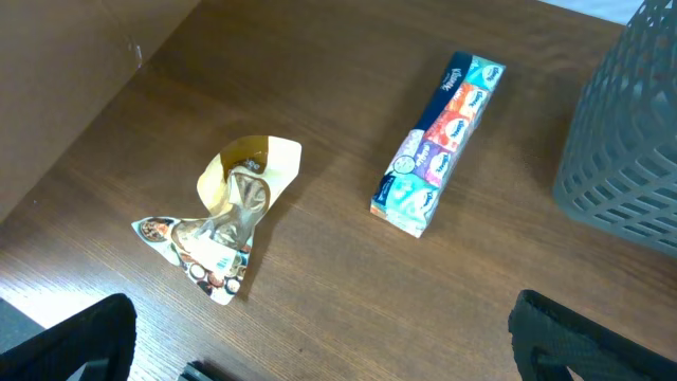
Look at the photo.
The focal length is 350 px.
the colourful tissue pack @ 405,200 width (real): 67 mm
